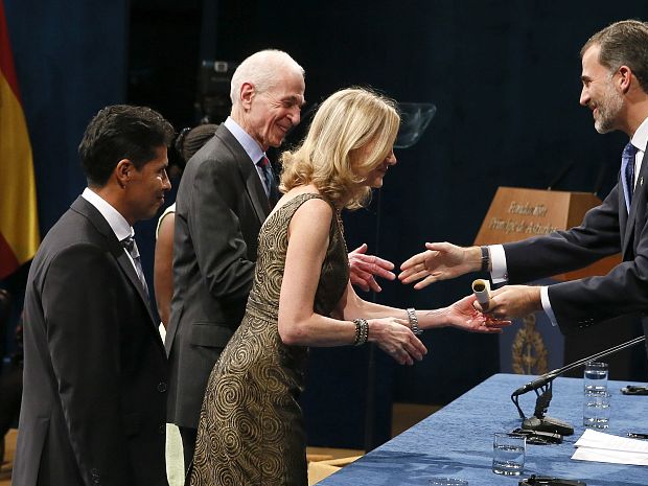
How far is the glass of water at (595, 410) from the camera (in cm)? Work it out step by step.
Opposite edges: (601, 391), (601, 430)
True size ≈ 12.1 cm
Size in the image = 430 - 391 = 39 px
Focal length ≈ 2190 px
Distance from the camera = focal length * true size / size in the image = 2190 * 12.1 / 39 = 679.5 cm
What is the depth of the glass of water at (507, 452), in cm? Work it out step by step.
Opposite edges: (509, 433), (509, 476)
True size ≈ 10.4 cm
Size in the image = 476 - 433 = 43 px
Distance from the camera = focal length * true size / size in the image = 2190 * 10.4 / 43 = 529.7 cm
